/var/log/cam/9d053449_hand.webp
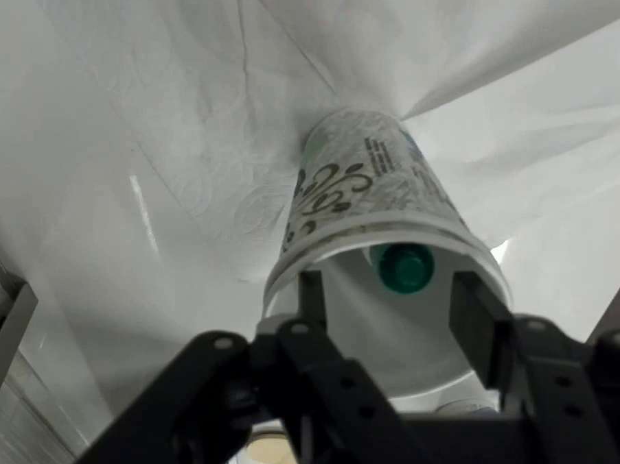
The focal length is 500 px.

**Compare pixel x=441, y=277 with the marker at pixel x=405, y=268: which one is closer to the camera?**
The marker at pixel x=405, y=268.

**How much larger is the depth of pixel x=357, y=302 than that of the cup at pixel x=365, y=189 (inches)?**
Approx. 2.2 inches.

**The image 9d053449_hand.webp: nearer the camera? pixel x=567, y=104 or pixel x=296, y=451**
Pixel x=296, y=451.

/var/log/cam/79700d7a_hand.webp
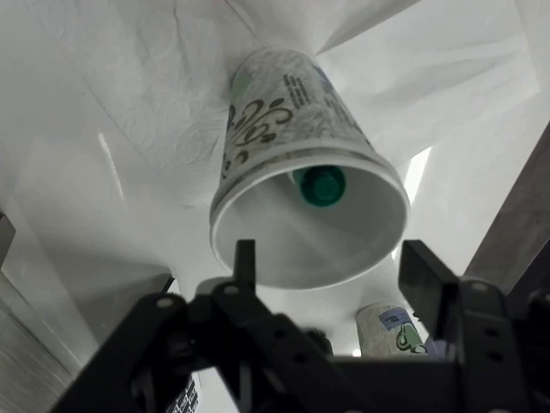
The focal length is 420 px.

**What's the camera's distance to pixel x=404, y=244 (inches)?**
Approx. 6.4 inches.

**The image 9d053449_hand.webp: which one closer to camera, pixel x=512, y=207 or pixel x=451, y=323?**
Pixel x=451, y=323.

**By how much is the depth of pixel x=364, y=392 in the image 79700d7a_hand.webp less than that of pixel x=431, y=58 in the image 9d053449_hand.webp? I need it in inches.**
6.0 inches.

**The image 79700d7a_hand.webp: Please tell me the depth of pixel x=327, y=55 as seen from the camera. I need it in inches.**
Approx. 9.9 inches.

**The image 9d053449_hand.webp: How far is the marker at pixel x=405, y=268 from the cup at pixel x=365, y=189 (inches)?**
Approx. 1.2 inches.

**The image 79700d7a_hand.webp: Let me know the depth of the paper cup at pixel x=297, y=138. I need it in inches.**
Approx. 6.5 inches.

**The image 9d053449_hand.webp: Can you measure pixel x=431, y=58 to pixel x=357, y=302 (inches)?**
Approx. 4.7 inches.

